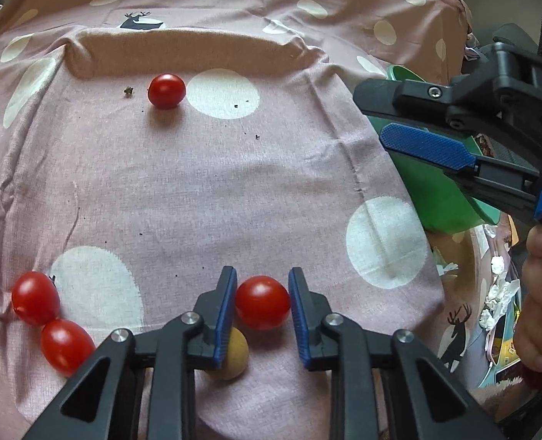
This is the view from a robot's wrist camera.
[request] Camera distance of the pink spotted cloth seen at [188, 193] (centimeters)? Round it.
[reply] 14 centimeters.
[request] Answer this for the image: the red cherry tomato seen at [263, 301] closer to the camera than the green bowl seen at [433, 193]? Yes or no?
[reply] Yes.
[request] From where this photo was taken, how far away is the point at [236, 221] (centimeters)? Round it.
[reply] 14 centimeters.
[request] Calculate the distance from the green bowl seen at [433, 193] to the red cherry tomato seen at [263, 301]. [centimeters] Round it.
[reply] 16 centimeters.
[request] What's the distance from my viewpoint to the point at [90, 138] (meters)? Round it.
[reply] 0.12 meters.
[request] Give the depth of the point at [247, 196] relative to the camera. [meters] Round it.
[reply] 0.15 meters.
